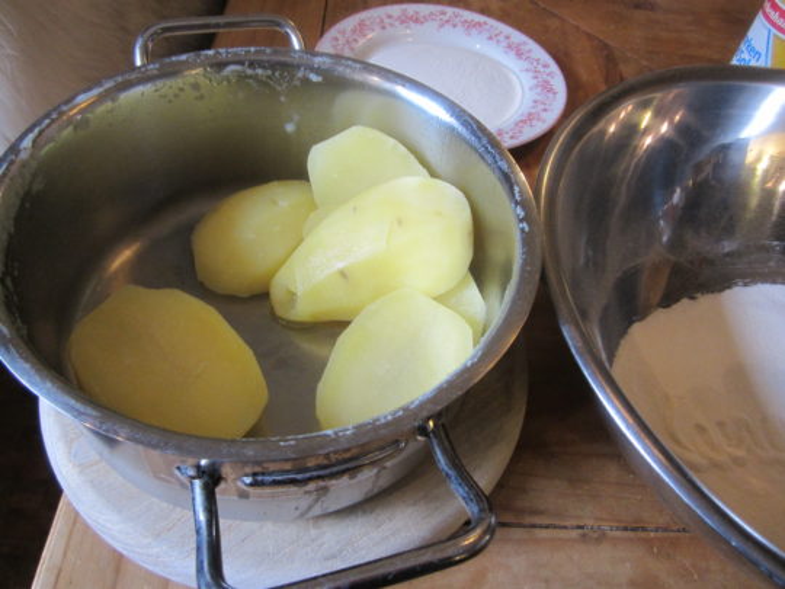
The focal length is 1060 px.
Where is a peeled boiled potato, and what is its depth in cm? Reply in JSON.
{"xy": [167, 364], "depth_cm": 45.7}
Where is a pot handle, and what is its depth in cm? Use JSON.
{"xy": [212, 26], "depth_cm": 52.1}
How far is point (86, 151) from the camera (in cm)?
50.0
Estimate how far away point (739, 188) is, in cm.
56.6
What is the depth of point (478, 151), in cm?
48.0
